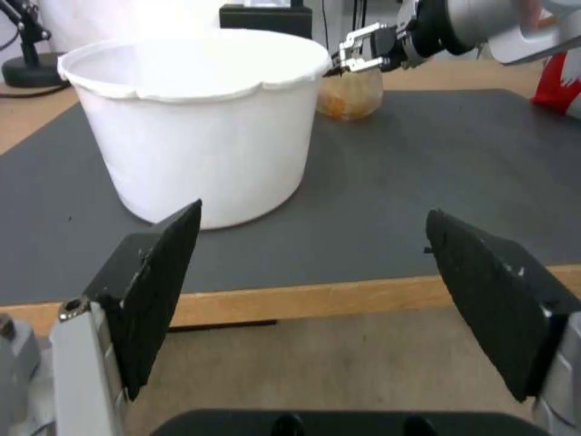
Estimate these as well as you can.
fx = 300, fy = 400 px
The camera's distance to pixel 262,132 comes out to 21.4 cm.
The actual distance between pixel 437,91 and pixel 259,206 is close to 46.6 cm.
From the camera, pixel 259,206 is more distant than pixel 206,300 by 4.3 cm.
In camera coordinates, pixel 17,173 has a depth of 30.7 cm.
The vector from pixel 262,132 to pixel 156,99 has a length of 7.2 cm.
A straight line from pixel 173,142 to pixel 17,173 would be 23.4 cm long.
